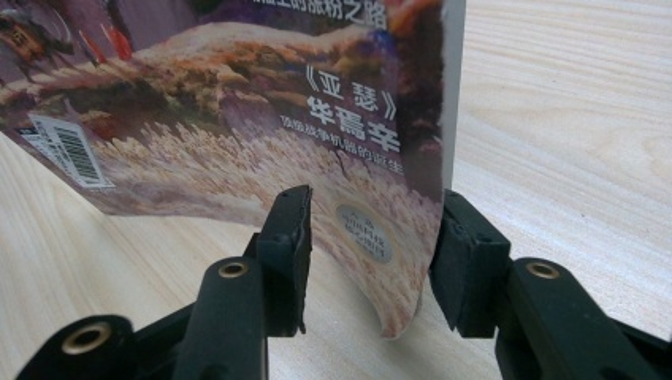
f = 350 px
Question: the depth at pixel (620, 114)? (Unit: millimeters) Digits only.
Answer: 162

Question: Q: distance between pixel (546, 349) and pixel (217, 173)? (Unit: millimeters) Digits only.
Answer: 120

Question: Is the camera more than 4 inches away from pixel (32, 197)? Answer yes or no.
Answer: Yes.

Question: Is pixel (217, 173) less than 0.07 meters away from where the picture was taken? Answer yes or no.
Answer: No.

